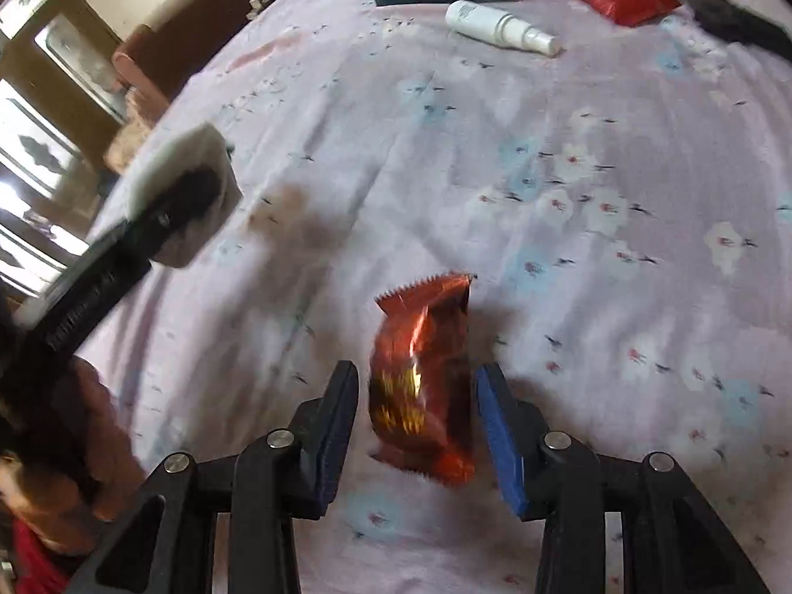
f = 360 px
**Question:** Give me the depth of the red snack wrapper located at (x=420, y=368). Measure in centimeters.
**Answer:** It's about 9.7 centimeters away.

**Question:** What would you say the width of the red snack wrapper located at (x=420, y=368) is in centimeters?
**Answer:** Maybe 2.9 centimeters.

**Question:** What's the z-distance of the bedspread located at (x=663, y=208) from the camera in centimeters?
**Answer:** It's roughly 13.6 centimeters from the lens.

